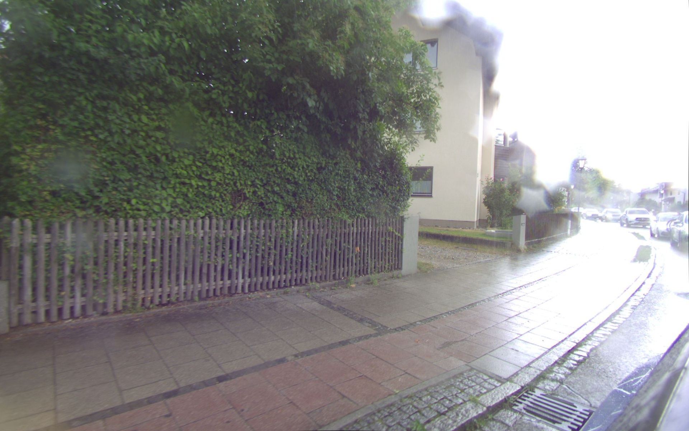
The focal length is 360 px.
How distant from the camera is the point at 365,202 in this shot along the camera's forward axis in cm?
639

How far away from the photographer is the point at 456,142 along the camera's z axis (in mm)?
16401

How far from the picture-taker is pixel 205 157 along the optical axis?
4547mm

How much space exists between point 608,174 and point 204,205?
97476mm

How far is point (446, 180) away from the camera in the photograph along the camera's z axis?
54.5 ft

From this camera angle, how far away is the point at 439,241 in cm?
1235

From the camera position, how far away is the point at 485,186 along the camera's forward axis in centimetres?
1821

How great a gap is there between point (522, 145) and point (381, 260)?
46176 millimetres

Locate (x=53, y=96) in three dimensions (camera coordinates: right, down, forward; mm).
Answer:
(-2824, -1091, 3512)

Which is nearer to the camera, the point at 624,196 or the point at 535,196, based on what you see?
the point at 535,196

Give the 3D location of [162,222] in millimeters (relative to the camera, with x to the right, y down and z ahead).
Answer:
(-2348, 147, 4711)

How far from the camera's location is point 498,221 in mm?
17440

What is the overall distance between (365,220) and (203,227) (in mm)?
3262

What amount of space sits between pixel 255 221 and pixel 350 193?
1.90 m

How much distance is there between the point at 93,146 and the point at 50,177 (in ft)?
1.59

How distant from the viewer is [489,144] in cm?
1942

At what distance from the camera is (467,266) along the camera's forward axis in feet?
27.0

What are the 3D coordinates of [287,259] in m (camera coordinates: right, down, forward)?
(-0.77, 0.69, 5.30)

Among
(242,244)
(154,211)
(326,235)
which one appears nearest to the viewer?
(154,211)

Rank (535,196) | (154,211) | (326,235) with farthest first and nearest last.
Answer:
(535,196) > (326,235) > (154,211)

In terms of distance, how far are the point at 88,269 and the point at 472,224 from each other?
15.2 m

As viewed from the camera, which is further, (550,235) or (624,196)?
(624,196)

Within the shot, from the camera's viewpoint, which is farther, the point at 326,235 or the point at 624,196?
the point at 624,196
